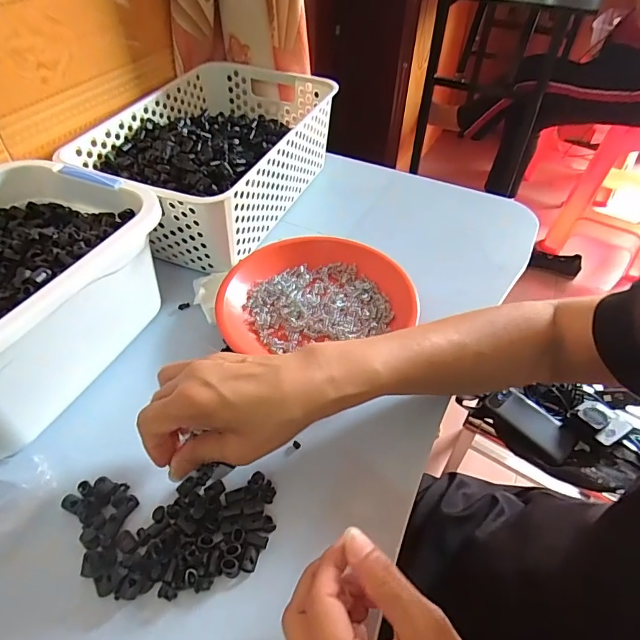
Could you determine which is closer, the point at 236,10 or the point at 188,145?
the point at 188,145

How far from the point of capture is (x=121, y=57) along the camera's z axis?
51.4 cm

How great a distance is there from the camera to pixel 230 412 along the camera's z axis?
28.4cm

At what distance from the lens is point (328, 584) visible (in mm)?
244

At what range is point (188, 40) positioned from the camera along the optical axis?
0.573 m

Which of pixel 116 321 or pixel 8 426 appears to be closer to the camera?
pixel 8 426

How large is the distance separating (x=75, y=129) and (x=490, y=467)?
0.949 m

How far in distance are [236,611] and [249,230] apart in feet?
1.168

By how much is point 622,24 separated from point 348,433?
149.4 centimetres

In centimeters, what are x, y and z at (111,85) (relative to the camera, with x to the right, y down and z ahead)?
(-23.9, -26.9, 51.3)

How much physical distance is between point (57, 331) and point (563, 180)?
195.1 cm

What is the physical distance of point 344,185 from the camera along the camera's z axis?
2.030ft

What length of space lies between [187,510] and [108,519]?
0.054 metres

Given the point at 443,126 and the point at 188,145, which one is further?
the point at 443,126

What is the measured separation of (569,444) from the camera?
74.6 cm

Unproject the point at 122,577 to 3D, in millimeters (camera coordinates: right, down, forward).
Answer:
(-125, 163, 283)

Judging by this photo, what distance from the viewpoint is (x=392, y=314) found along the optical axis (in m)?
0.449

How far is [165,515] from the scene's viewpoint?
31.7 cm

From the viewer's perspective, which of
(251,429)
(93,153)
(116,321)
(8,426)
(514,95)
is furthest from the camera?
(514,95)

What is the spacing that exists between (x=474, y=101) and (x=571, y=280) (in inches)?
25.65

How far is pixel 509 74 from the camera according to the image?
1.330 meters

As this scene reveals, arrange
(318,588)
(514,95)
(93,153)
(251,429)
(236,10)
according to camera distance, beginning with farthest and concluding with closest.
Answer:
(514,95) → (236,10) → (93,153) → (251,429) → (318,588)

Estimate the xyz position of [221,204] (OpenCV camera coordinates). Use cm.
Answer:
(-9.2, -10.8, 41.7)
